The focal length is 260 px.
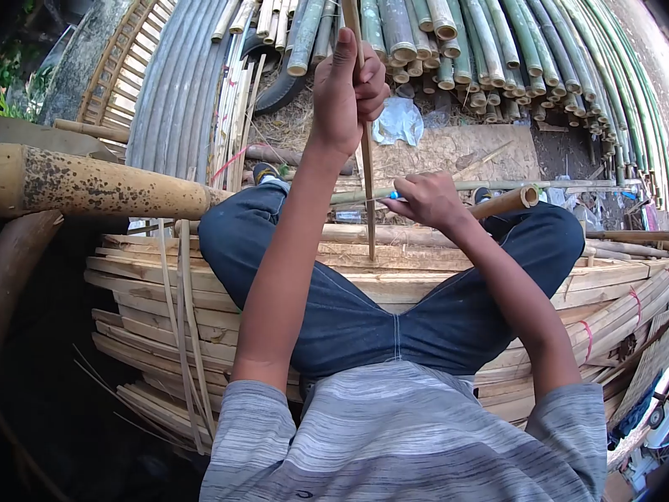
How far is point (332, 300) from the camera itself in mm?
434

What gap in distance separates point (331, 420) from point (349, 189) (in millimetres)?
1152

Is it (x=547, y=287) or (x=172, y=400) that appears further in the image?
(x=172, y=400)

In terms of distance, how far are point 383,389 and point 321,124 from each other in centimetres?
35.3

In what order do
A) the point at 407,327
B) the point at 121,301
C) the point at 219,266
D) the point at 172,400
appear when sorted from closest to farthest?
the point at 219,266 → the point at 407,327 → the point at 121,301 → the point at 172,400

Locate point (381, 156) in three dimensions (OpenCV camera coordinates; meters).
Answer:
(0.251, -0.497, 1.283)

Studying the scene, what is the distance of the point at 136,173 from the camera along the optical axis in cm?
29.5

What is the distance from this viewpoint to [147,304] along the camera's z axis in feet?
2.194

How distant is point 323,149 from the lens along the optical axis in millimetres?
219

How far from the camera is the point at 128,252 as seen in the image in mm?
737

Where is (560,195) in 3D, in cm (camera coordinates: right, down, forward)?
(150.4, -35.8, 117.6)

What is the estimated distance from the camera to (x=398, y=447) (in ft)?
0.660

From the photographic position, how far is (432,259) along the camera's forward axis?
617mm

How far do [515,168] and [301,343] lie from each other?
1.572m

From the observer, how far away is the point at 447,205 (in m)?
0.343

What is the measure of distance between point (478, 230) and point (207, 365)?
30.62 inches

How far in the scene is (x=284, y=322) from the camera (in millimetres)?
276

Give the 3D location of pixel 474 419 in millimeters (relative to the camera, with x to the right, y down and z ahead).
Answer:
(167, 204, 226)

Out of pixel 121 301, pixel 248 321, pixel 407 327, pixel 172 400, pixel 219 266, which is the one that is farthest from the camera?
pixel 172 400

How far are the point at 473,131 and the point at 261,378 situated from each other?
1.552 metres

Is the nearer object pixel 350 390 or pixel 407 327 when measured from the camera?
pixel 350 390

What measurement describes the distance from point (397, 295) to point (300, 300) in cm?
30.8

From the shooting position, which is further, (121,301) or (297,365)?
(121,301)
